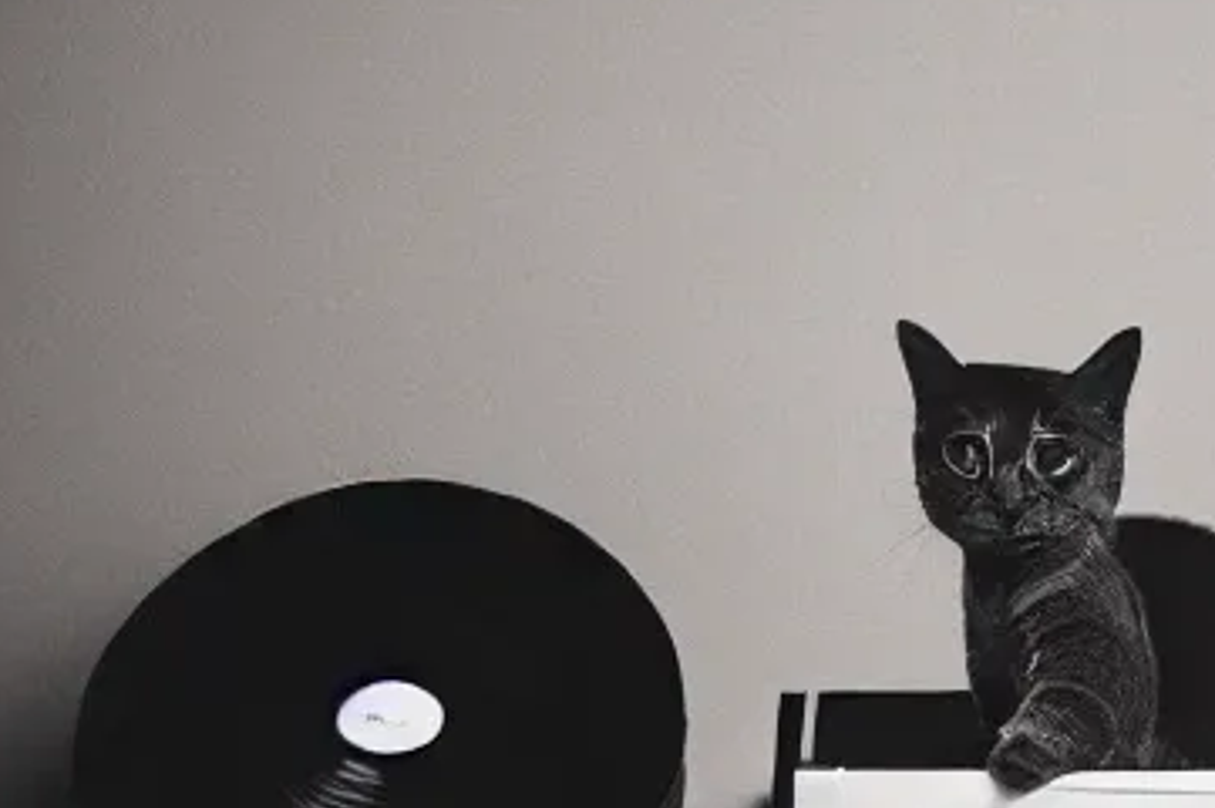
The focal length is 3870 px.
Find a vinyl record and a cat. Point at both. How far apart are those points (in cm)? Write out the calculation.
Vinyl record: at (382, 738), depth ≈ 192.6 cm
Cat: at (1105, 587), depth ≈ 185.4 cm
Offset in the image plane ≈ 36.6 cm
Depth offset = 192.6 − 185.4 = 7.2 cm
Straight-line distance = √(offset in the image plane² + depth offset²) = √(36.6² + 7.2²) = 37.3 cm
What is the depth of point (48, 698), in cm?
219.4
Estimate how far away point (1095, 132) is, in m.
2.185
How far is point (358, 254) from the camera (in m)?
2.182
